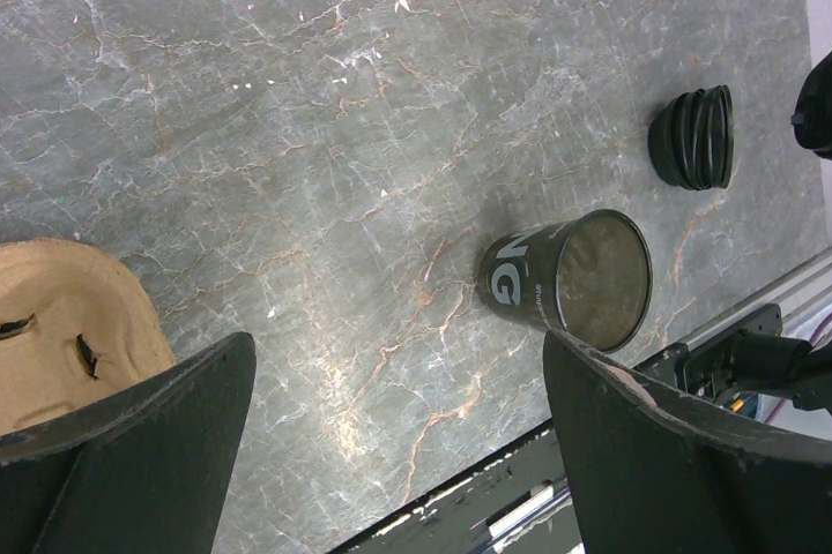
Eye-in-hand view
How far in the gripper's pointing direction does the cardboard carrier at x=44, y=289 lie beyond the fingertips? ~4.0 cm
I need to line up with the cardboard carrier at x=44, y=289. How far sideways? left: 13.7 cm
